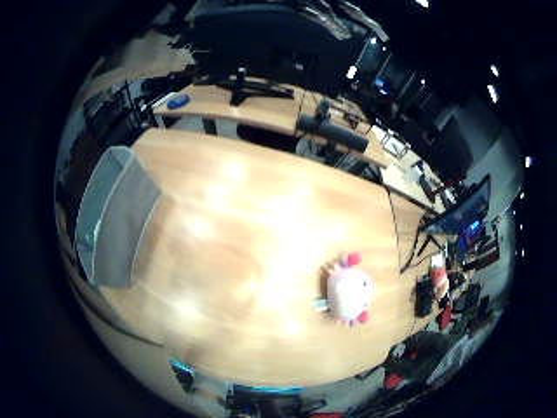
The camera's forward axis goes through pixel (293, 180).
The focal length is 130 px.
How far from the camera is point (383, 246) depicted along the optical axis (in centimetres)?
37.5

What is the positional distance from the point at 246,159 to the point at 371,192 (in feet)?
1.644

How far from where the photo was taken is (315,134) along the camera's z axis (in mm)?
456

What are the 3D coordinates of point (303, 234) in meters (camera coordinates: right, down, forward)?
(0.037, 0.110, 0.340)

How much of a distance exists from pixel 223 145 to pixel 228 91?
0.386 metres

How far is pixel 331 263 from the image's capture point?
0.315m

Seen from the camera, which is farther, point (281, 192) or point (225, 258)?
point (281, 192)

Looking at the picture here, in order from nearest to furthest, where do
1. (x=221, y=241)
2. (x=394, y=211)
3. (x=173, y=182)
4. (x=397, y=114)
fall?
(x=221, y=241)
(x=173, y=182)
(x=394, y=211)
(x=397, y=114)

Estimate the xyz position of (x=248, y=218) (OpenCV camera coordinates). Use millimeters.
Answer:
(-109, 66, 326)

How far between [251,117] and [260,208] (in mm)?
348

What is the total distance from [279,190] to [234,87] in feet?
1.516

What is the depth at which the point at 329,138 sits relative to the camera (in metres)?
0.456

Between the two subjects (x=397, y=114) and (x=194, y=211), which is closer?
(x=194, y=211)

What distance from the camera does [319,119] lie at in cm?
42.5

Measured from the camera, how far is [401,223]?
0.505m

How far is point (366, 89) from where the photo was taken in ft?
5.783

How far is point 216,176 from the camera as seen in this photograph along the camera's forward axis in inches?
14.26

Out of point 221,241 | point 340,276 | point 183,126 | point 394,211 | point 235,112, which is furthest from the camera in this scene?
point 183,126

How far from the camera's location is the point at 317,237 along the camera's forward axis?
343 mm

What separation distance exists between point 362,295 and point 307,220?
23.4 cm

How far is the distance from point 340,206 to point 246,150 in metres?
0.376

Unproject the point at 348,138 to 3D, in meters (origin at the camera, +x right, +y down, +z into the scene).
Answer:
(0.226, -0.208, 0.450)

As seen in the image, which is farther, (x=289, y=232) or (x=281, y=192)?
(x=281, y=192)
